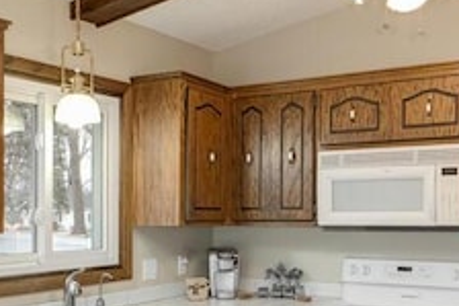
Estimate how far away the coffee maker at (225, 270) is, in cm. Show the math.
Edges: (223, 248), (224, 299)
True span ≈ 29.8 cm
Span in pixels = √((224 − 223)² + (299 − 248)²) = 51 px
Focal length ≈ 660 px
Distance from the camera = focal length × true span / span in pixels = 660 × 29.8 / 51 = 385.6 cm
